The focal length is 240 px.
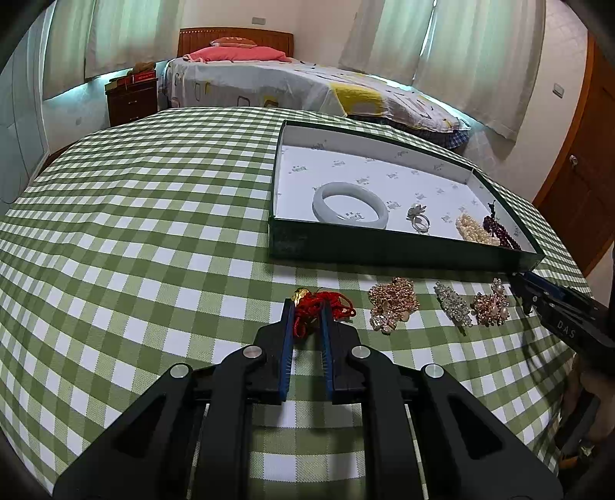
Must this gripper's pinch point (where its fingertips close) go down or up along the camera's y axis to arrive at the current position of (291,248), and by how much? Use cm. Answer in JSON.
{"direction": "up", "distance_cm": 3.5}

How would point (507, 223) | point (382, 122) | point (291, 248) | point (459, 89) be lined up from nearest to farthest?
point (291, 248)
point (507, 223)
point (382, 122)
point (459, 89)

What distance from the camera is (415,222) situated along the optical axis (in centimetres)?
22.1

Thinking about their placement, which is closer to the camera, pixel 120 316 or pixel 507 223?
pixel 120 316

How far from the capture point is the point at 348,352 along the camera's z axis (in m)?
0.075

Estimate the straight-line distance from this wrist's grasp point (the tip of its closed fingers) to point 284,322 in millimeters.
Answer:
39

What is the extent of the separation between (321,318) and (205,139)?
0.989 feet

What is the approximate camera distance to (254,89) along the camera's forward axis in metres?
0.677

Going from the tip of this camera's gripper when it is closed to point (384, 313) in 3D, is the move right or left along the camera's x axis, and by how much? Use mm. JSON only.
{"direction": "right", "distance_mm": 49}

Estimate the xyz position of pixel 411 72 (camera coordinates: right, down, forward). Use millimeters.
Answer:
(825, -1400, 1371)

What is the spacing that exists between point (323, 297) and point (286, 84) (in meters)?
0.682

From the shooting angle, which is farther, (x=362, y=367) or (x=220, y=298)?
(x=220, y=298)

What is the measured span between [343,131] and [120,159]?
314 mm

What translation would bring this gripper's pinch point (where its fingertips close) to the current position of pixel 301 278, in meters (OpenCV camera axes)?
(-0.004, -0.015, 0.023)

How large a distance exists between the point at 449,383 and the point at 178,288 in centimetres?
14.6

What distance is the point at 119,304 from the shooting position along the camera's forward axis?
4.37 inches

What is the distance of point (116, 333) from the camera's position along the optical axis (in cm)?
9.8

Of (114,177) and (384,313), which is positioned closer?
(384,313)

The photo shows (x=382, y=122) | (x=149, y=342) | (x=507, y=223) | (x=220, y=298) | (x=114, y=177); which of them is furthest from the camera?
(x=382, y=122)

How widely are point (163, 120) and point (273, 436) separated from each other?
1.636 feet

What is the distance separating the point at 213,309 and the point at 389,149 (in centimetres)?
30.9

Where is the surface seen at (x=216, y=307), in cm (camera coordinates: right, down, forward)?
(-5.3, 3.4, 12.8)

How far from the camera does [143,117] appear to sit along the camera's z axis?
1.404 meters

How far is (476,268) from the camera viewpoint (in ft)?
0.602

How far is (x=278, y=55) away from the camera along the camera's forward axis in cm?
166.7

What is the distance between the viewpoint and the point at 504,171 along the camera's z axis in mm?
1209

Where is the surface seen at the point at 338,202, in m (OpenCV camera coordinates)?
(0.028, -0.042, 0.218)
